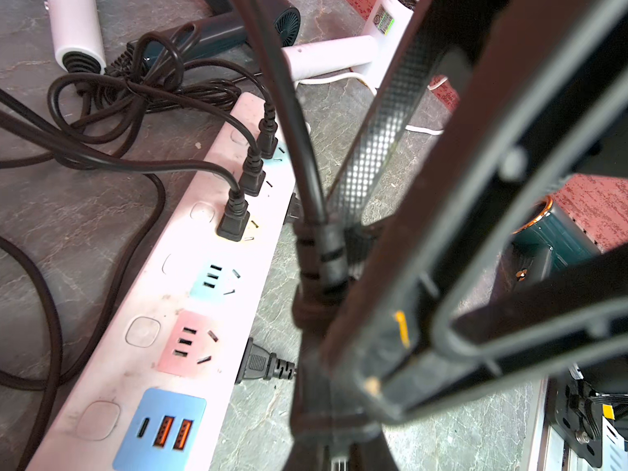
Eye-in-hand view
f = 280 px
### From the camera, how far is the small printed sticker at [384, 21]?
15 in

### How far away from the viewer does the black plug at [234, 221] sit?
8 in

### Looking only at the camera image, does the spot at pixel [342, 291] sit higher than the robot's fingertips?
Yes

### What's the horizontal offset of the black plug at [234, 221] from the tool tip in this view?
Left by 3 in

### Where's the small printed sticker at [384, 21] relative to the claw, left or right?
Right

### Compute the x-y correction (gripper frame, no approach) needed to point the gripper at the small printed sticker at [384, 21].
Right by 2 in, then up by 6 in

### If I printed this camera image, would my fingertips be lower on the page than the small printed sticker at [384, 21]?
Yes

